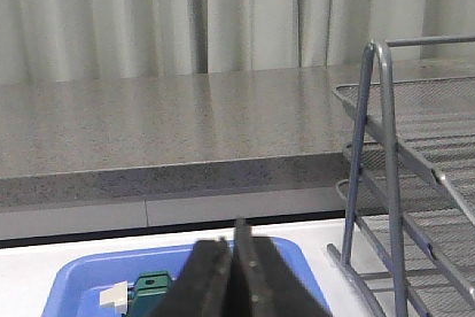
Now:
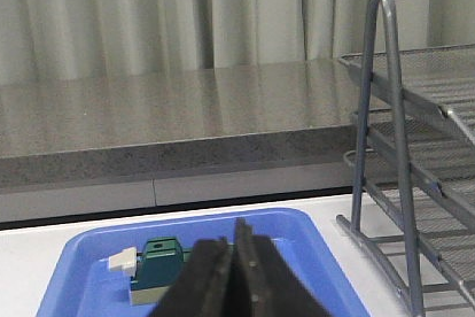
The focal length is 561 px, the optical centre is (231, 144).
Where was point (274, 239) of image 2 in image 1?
hidden
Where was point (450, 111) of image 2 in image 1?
[443, 177]
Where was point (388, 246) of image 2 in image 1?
[376, 282]
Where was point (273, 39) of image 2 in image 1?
[268, 47]
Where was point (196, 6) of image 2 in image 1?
[191, 11]
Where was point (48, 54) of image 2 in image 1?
[41, 56]
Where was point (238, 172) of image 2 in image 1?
[230, 196]
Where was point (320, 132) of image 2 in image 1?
[313, 158]
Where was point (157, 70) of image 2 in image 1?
[151, 74]
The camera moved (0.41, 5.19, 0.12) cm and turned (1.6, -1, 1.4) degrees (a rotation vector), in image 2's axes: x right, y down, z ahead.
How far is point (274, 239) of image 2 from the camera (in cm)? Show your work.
Match in image 1: hidden, so can't triangulate
Estimated depth ≈ 63.2 cm
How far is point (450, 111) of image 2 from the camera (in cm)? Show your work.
Match in image 1: (443, 177)
Lens distortion: small
Without the rotation = (443, 177) rotated by (-1.6, 1, -1.4) degrees = (456, 188)
Disparity in y = 188 - 111 = 77 px
Pixels from centre = 188 - 144 = 44 px
Depth = (focal length · move down - pixels from centre · move ahead) / disparity = (561 · 5.19 - 44 · 0.12) / 77 = (2911.59 - 5.28) / 77 = 2906.31 / 77 = 37.7 cm
